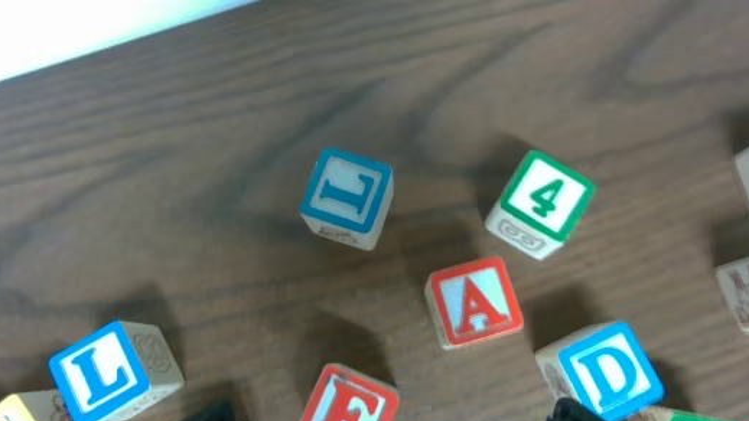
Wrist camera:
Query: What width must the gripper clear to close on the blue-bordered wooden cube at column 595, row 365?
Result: Approximately 3.7cm.
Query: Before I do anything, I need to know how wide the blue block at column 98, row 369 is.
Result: Approximately 3.0cm.
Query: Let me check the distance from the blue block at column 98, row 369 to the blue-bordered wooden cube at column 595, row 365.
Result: Approximately 18.4cm.
